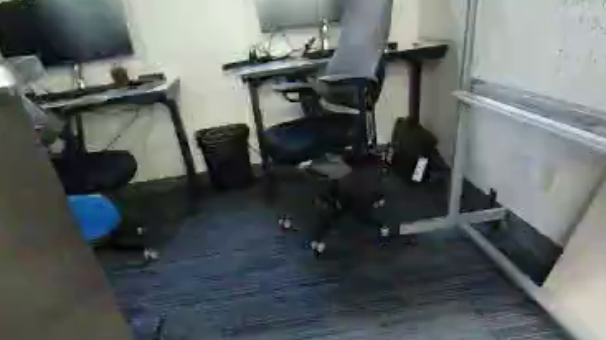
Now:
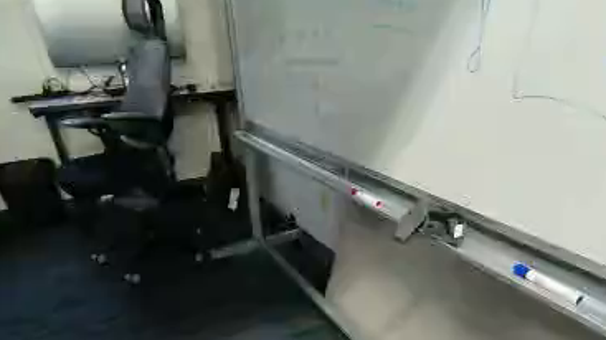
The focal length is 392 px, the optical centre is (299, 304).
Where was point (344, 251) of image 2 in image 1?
[579, 241]
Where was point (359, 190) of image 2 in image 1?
out of view
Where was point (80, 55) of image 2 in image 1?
[285, 17]
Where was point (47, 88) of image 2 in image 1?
[252, 53]
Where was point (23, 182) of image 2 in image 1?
[222, 147]
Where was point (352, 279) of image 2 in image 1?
[588, 276]
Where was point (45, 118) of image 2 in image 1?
[249, 84]
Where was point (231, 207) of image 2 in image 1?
[416, 178]
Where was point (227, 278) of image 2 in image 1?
[415, 256]
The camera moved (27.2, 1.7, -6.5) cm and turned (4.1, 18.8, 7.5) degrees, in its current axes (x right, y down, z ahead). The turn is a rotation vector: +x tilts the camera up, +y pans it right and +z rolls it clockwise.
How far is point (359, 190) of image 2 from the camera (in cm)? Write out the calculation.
In image 1: out of view, so can't triangulate
Depth by eye ≈ 105.2 cm
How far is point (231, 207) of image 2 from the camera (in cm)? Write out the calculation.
In image 1: (416, 178)
Lens distortion: small
With the camera's turn undone = (416, 178) rotated by (-4.1, -18.8, -7.5) degrees = (269, 207)
Disparity in x = 269 - 231 = 38 px
Pixels from centre = 269 - 299 = -30 px
Depth = (focal length * move right - pixels from centre * move ahead) / disparity = (392 * 27.2 - (-30) * (-6.5)) / 38 = (10662.4 - 195) / 38 = 10467.4 / 38 = 275.5 cm
